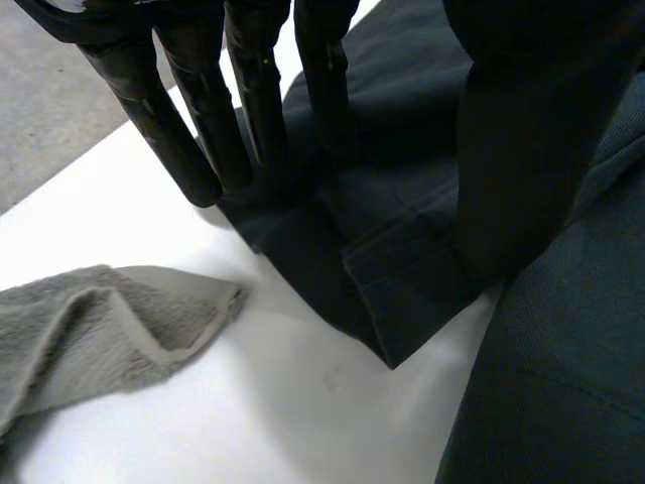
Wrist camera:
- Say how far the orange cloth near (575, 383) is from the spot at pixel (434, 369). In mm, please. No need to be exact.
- not in this picture
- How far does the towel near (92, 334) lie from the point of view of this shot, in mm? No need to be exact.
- 181 mm
